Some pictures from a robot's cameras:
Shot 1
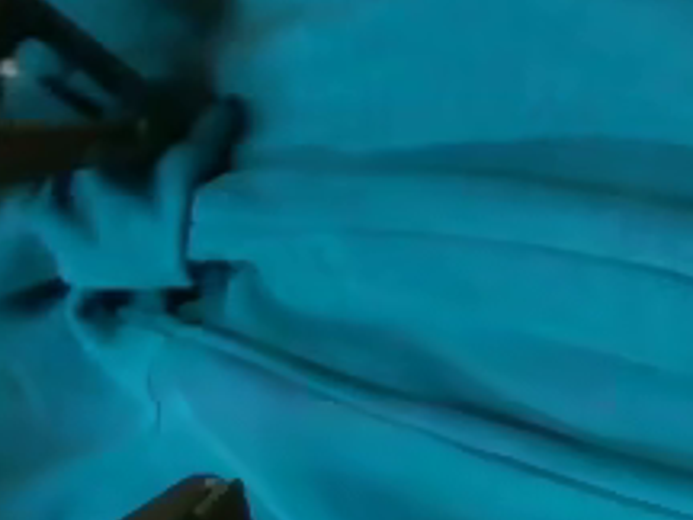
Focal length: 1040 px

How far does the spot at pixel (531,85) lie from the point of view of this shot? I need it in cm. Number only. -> 27.1
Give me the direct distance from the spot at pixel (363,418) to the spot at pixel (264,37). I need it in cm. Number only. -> 12.8
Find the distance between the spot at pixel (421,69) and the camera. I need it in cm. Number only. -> 30.0
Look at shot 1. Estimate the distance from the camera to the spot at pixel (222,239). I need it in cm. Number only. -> 34.3
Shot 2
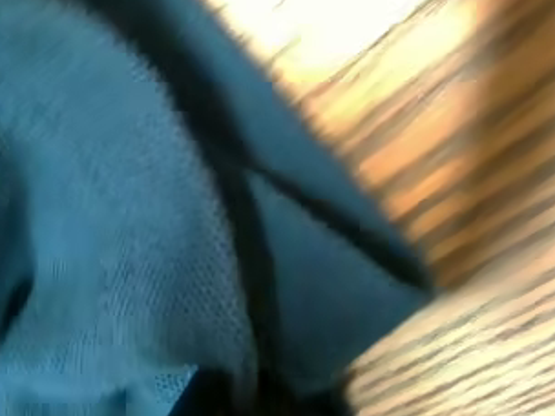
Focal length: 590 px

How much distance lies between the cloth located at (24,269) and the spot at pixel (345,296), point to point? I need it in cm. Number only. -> 5.4
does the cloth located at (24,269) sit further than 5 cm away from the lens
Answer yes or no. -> yes
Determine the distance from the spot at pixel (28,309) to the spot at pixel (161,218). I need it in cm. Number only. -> 3.5
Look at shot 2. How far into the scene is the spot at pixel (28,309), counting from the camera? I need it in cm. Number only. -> 10.2
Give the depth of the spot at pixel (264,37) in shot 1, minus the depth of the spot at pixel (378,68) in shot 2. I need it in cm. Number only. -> 27.3
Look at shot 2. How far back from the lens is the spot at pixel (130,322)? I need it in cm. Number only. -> 9.3
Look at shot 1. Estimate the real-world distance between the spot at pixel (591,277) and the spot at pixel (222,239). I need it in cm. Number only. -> 13.1
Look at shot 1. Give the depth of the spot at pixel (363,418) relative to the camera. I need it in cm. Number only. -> 31.9
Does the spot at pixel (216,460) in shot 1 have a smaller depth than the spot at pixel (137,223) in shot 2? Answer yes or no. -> no
